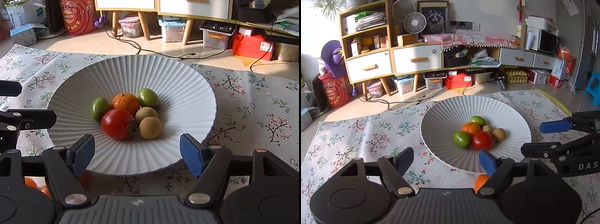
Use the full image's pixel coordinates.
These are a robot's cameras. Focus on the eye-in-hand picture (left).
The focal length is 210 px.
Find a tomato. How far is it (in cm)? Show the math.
Pixel: (118, 124)
Endpoints: (112, 138), (119, 108)
Apparent size = sqrt((119 - 112)^2 + (138 - 108)^2) = 31 px
Real size: about 3.5 cm
Depth = focal length * real size / apparent size = 210 * 3.5 / 31 = 23.7 cm
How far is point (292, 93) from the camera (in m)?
0.28
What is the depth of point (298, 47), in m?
0.84
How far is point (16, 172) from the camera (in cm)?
6.3
